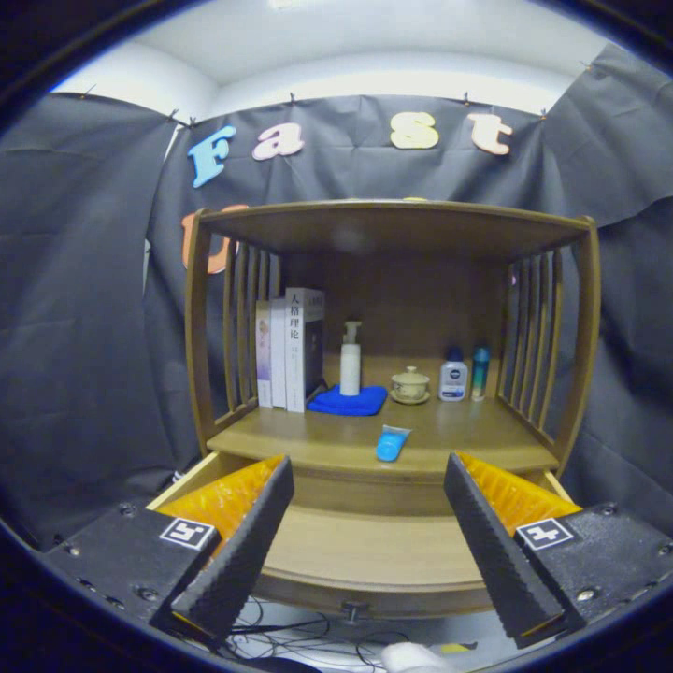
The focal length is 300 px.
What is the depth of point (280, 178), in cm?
98.3
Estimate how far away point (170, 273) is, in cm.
101.6
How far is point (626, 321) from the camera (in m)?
0.655
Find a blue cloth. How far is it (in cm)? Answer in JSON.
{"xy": [331, 403], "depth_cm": 58.4}
